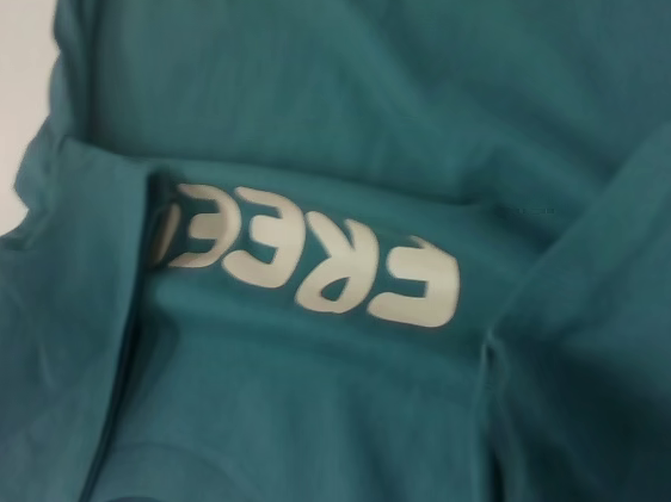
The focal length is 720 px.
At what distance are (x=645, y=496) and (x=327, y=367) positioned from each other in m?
0.124

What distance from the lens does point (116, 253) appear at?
0.357m

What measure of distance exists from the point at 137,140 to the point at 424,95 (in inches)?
6.96

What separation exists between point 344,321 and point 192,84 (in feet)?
0.584

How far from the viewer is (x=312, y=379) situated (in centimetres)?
29.2

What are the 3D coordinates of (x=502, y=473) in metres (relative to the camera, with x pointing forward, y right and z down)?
(0.240, 0.055, 0.074)

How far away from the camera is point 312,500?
275 millimetres

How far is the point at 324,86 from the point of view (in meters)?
0.342

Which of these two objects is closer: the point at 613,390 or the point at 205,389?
the point at 613,390

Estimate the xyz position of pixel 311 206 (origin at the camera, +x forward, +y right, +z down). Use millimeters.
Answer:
(310, -10, -19)

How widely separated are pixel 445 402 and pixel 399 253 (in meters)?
0.063

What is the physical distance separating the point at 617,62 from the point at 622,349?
0.107 m

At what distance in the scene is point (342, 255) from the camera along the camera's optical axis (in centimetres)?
30.6

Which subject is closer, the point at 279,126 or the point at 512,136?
the point at 512,136

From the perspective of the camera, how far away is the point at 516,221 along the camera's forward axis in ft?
0.868

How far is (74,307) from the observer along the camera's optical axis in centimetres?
36.5

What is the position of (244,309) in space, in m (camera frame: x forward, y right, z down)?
(0.318, -0.040, 0.026)

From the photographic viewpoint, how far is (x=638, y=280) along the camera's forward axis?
23.5 cm

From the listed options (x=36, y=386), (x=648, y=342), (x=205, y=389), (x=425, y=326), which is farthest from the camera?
(x=36, y=386)

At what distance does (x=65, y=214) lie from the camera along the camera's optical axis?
1.330 ft

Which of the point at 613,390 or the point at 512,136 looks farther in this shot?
the point at 512,136

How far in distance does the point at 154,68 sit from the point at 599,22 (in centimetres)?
24.9

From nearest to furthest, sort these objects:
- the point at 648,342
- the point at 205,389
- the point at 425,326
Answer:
the point at 648,342
the point at 425,326
the point at 205,389
